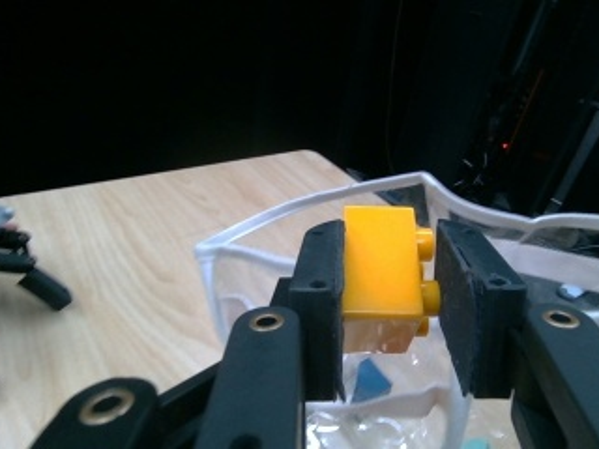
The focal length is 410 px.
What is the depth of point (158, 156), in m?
1.392
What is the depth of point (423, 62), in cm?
154.9
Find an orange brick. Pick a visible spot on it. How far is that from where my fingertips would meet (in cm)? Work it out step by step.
Where the fingertips would meet: at (389, 248), depth: about 11.2 cm
Orange brick: at (382, 264), depth: about 10.1 cm
Ahead = object depth - fingertip depth = 10.1 - 11.2 = -1.1 cm
Right of the fingertips: about -0.2 cm
Down from the fingertips: about 0.3 cm
Total distance = sqrt(ahead^2 + right^2 + down^2) = sqrt((-1.1)^2 + (-0.2)^2 + 0.3^2) = 1.2 cm
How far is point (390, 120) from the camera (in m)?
1.720
